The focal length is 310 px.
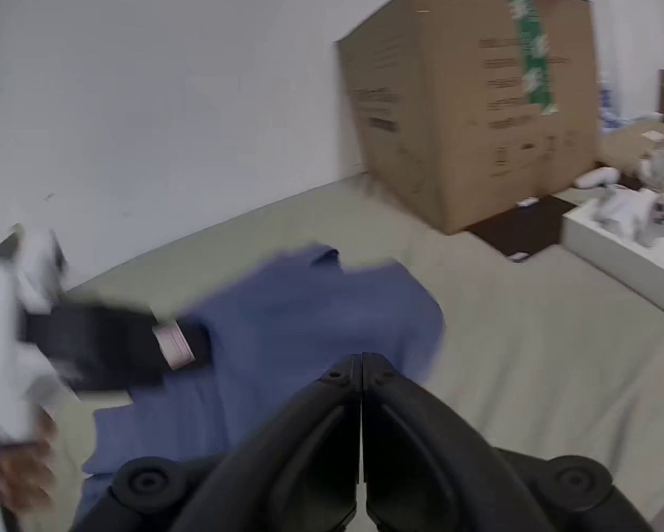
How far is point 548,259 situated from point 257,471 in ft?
1.82

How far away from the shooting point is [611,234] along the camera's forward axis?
1.135 ft

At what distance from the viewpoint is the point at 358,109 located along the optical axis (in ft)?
2.95

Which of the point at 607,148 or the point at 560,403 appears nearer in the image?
the point at 560,403

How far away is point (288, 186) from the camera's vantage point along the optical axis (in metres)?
1.09

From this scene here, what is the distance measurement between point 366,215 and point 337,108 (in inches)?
18.61

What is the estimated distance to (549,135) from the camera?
0.52 m

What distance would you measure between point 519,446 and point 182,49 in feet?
4.11

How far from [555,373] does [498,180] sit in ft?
1.39

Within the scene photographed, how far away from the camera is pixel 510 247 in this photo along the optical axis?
505mm

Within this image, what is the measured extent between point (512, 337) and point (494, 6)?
57.9 centimetres

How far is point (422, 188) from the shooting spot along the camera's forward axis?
2.098 feet

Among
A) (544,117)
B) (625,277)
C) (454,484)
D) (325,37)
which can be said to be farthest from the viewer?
(325,37)

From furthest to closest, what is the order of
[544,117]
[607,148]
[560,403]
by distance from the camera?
[607,148]
[544,117]
[560,403]

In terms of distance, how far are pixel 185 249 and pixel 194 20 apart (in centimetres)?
77.8

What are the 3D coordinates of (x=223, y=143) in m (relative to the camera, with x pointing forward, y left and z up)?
(0.963, 0.387, 0.416)

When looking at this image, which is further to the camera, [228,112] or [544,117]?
[228,112]

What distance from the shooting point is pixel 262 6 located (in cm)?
74.6

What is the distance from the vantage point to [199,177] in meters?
1.00

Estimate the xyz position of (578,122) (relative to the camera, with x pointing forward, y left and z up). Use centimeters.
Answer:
(51.2, -59.1, 33.2)

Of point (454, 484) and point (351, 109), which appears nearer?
point (454, 484)

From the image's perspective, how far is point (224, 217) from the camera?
1.10 metres

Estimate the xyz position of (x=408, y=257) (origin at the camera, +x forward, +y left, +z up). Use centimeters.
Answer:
(58.1, -14.8, 1.6)
